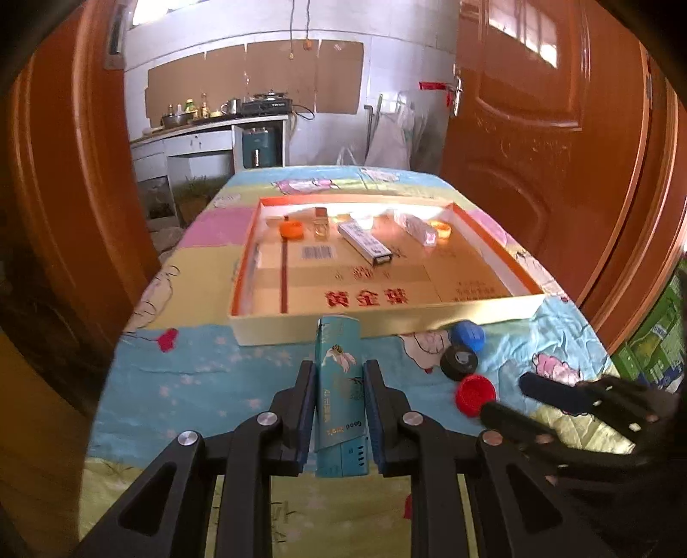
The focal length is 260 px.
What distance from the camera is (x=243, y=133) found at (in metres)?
1.38

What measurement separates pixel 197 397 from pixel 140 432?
5.4cm

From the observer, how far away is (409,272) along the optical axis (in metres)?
0.27

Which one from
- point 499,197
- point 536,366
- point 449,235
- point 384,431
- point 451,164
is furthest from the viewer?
point 451,164

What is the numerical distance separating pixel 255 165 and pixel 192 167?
578 millimetres

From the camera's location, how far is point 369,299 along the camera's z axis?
239 mm

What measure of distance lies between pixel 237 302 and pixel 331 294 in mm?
85

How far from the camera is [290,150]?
1780mm

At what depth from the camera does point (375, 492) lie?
12.2 cm

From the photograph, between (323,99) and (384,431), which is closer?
(384,431)

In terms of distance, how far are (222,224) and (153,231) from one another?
1.87 metres

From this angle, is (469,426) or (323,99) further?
(323,99)

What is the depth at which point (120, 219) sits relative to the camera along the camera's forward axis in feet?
0.59

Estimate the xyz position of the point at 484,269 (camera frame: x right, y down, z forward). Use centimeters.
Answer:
(17.7, -3.8, 29.3)

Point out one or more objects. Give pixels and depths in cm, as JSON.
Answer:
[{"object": "teal box", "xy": [339, 399], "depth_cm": 11.1}, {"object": "tray", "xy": [451, 320], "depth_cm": 21.0}]

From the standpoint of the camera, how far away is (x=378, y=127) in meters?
1.41

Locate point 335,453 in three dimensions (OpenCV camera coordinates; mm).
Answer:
(-2, 66, 100)

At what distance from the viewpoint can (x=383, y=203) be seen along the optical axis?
36.5 centimetres
